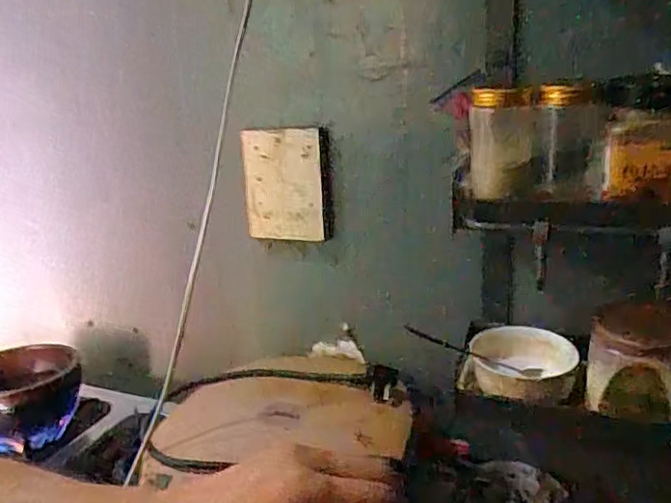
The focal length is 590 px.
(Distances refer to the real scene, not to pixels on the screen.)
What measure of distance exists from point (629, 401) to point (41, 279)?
0.96 meters

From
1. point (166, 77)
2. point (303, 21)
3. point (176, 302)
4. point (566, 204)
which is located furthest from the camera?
point (176, 302)

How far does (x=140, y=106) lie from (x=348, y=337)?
1.548 feet

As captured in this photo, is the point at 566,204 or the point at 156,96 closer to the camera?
the point at 566,204

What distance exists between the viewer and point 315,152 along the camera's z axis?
27.42 inches

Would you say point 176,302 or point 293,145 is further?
point 176,302

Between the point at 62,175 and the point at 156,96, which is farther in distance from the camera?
the point at 62,175

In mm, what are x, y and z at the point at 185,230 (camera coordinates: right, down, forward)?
(-242, -33, 941)

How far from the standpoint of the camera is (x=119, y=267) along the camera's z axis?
3.355ft

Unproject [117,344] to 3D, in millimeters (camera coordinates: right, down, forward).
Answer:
(-392, 167, 1041)

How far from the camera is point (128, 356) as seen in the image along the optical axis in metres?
1.04

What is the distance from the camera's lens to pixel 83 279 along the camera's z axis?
1043 mm

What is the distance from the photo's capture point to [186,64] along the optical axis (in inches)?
31.39

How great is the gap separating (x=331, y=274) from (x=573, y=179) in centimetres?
31.4

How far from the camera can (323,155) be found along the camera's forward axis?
2.310ft

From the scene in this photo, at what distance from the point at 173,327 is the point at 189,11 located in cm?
52.6

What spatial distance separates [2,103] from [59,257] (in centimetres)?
28.5

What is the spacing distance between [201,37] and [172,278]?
0.42 m

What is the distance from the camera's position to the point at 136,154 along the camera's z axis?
3.053 ft

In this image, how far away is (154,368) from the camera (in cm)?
103.2

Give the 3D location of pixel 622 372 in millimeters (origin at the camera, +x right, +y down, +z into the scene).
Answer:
(264, 112, 566)

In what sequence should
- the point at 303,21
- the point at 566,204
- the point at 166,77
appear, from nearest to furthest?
the point at 566,204 < the point at 303,21 < the point at 166,77

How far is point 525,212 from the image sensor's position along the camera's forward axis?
0.57 meters
